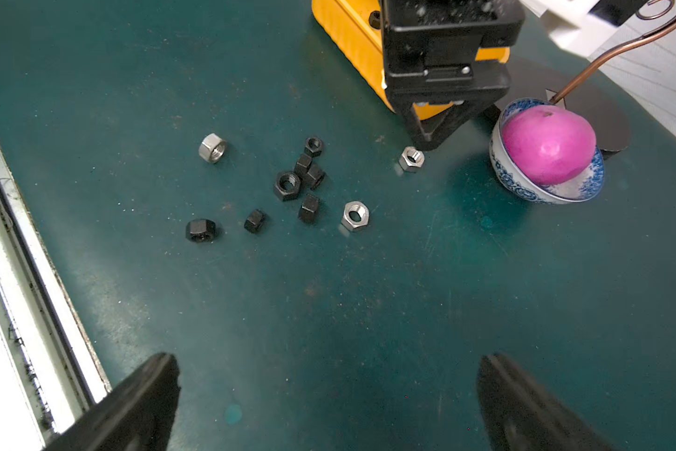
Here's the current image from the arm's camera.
### Would a gripper starting at the left edge of the image have more or less risk of hitting the black nut at <200, 229> than one at the right edge?
more

### If a reach ended at the pink ball at <548, 135> instead of the small silver nut at <212, 147>, which way must the arm go to fix it, left or right?
left

### If a robot asked for the leftmost of the black nut at <200, 229> and the pink ball at <548, 135> picked the black nut at <200, 229>, did it make a mistake?
no

### Is the small silver nut at <212, 147> closer to the image's right edge than to its left edge?
no

